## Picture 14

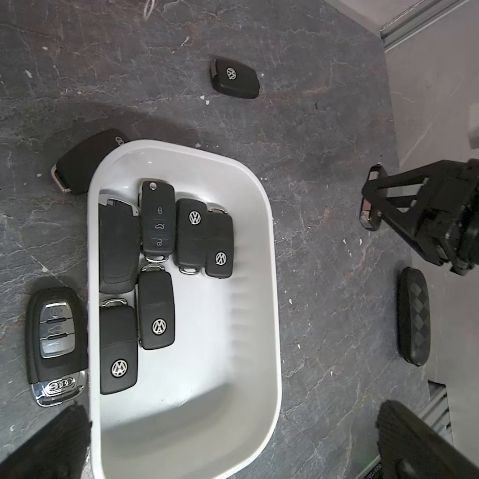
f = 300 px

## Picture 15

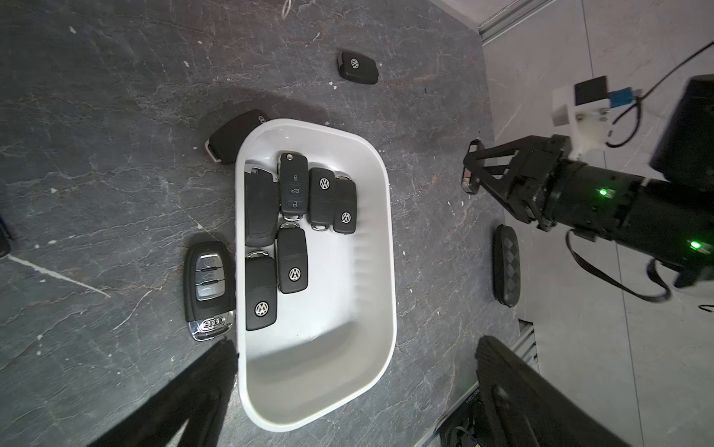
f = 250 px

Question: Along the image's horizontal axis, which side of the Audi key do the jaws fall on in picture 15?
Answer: Right.

